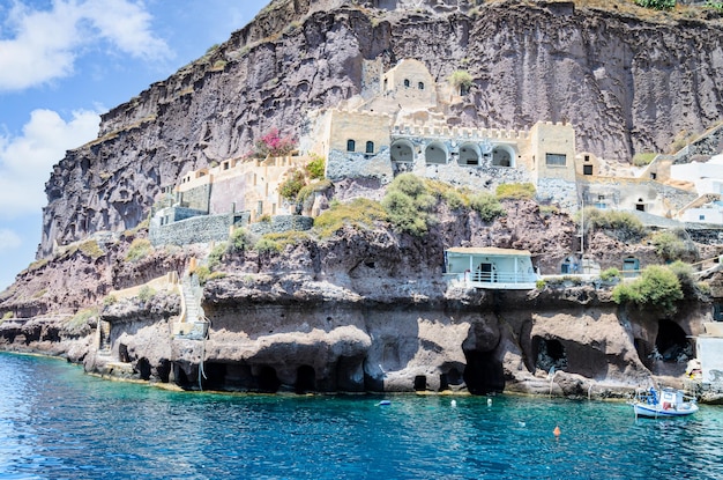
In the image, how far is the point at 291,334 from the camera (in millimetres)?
39781

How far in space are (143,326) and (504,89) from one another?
40399 millimetres

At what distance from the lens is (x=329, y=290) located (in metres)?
40.7

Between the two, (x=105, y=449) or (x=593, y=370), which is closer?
(x=105, y=449)

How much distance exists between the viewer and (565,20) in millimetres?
71625

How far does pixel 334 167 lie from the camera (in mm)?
47438

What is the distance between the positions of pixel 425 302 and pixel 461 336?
2.91 metres

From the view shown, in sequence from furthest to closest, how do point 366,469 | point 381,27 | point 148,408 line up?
point 381,27 > point 148,408 > point 366,469

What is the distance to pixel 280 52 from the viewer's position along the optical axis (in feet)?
260

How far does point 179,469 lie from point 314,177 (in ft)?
89.1

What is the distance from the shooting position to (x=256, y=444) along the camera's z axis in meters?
27.3

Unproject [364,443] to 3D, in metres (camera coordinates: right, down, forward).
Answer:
(0.11, 7.91, 27.94)

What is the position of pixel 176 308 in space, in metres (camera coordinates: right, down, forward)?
(-11.50, 4.23, 44.56)

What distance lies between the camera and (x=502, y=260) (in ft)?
151

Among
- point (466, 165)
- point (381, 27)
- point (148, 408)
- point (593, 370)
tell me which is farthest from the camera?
point (381, 27)

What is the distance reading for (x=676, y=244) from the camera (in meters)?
46.4

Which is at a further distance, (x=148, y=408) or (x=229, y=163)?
(x=229, y=163)

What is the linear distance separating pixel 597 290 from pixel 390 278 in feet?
40.3

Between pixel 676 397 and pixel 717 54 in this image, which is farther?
pixel 717 54

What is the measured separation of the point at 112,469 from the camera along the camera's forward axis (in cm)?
2375

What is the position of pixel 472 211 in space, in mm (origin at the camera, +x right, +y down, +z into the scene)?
(7321, -1897, 47188)

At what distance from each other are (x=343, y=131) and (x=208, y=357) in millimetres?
17543

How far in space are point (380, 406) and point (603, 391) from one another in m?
13.4
